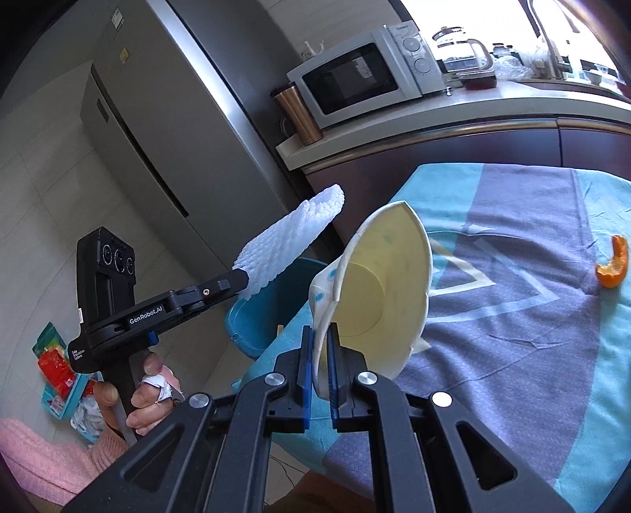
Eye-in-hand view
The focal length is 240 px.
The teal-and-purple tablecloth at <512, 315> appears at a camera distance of 14.3 cm.
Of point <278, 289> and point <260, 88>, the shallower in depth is point <278, 289>.
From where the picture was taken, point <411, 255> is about 11.8 cm away.
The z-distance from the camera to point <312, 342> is 10.0 cm.
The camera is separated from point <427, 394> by 14.3 cm.
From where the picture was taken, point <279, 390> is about 7.1 cm away.
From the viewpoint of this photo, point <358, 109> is 60.7 cm away.
